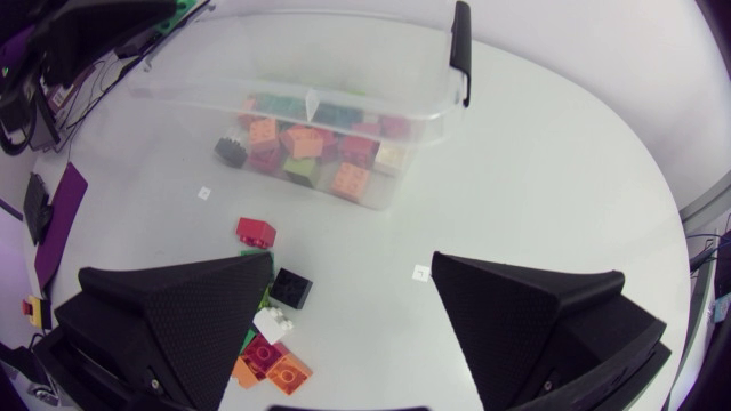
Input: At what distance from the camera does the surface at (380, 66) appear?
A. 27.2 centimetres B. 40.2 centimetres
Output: A
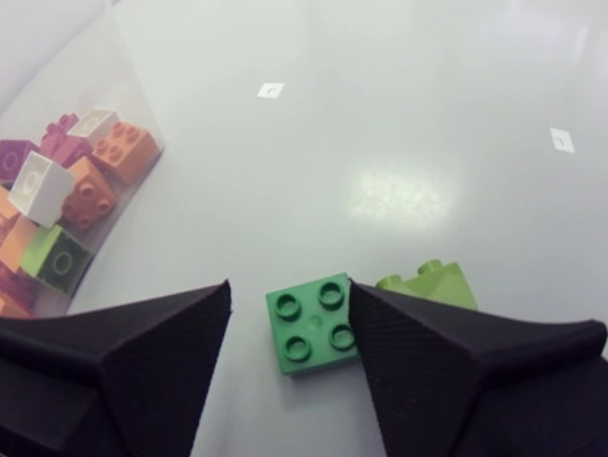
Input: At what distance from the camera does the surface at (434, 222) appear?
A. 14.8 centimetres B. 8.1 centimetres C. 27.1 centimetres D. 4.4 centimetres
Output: A
